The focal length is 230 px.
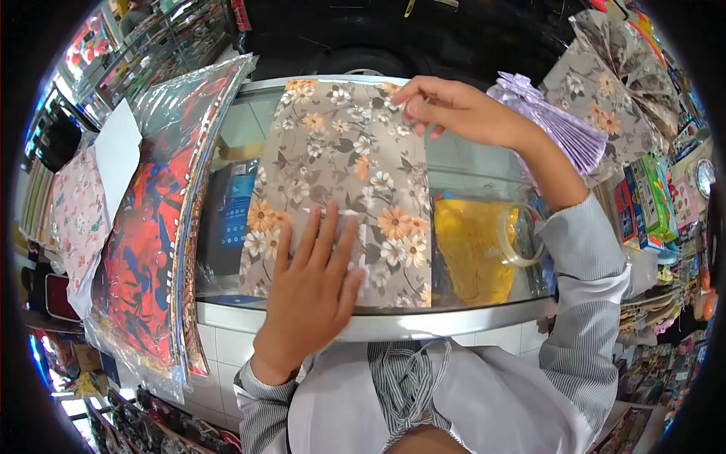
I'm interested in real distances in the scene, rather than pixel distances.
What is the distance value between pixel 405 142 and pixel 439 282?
0.258 metres

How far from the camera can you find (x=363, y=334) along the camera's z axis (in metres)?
0.230

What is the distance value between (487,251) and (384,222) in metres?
0.288

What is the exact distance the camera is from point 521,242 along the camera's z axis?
0.460 m

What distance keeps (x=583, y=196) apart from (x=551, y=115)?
0.143 m

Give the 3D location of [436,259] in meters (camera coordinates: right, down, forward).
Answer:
(0.131, 0.049, 0.433)

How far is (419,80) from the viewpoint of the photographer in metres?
0.187

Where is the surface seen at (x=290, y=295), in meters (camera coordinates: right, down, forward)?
(-0.071, 0.056, 0.201)

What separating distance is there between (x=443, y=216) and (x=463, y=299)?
16.5cm

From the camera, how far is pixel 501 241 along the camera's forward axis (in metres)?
0.265

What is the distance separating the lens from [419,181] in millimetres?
268

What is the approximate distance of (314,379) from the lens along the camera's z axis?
0.223m

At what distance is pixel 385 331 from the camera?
233 millimetres

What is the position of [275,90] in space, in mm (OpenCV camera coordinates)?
(-151, -235, 304)

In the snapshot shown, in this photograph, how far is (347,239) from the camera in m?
0.243

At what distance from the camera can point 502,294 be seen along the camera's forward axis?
390mm

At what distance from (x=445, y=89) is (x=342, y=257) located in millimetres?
193
